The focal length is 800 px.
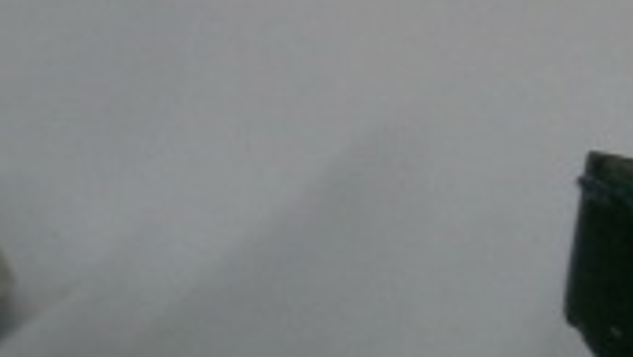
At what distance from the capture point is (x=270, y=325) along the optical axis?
0.132 meters

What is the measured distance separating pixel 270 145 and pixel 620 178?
0.219 ft

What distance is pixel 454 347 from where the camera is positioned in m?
0.137

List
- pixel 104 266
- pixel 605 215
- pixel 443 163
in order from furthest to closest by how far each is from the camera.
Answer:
pixel 443 163, pixel 104 266, pixel 605 215

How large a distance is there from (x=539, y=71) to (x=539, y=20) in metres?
0.013

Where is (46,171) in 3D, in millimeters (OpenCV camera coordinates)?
(-48, -1, 136)

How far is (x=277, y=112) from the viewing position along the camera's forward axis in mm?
151

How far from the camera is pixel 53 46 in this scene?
0.148 m

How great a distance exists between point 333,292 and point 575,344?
0.134 feet

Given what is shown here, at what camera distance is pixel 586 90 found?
16.7 centimetres

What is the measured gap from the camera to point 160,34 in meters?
0.153

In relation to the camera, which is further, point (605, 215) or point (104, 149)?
point (104, 149)

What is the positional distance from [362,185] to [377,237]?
0.033 feet

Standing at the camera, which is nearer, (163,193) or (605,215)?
(605,215)

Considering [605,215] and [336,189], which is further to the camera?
[336,189]

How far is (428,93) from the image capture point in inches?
6.26

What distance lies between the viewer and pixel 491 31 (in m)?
0.169

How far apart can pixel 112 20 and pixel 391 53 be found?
56 millimetres

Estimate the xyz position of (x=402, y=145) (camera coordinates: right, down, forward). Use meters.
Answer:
(0.015, -0.006, 0.153)

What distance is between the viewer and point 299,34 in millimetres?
160

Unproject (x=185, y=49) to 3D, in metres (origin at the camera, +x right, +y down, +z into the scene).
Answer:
(-0.026, -0.025, 0.153)

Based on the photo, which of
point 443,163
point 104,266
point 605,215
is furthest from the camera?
point 443,163

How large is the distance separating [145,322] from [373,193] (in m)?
0.047
